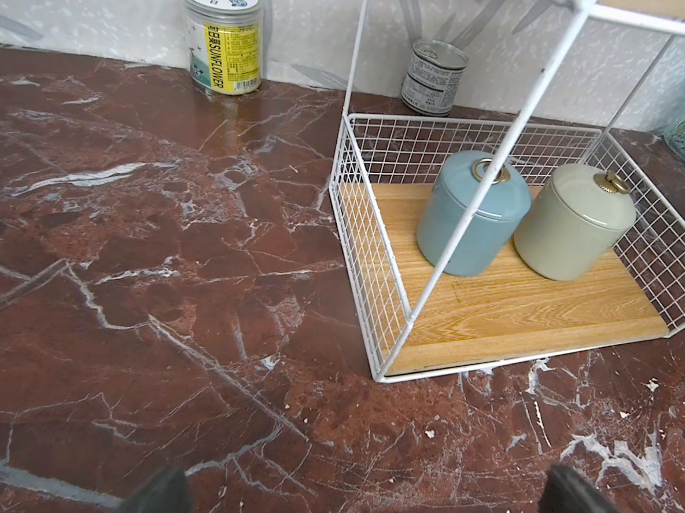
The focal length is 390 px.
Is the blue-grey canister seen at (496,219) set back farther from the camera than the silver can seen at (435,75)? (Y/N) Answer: N.
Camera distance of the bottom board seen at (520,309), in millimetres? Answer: 336 mm.
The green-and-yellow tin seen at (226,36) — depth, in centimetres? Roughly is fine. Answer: 42 cm.
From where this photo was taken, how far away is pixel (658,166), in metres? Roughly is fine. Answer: 0.57 m.
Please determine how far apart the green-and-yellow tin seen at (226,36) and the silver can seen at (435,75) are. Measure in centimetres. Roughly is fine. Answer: 25 cm.
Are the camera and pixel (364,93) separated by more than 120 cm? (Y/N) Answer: N.
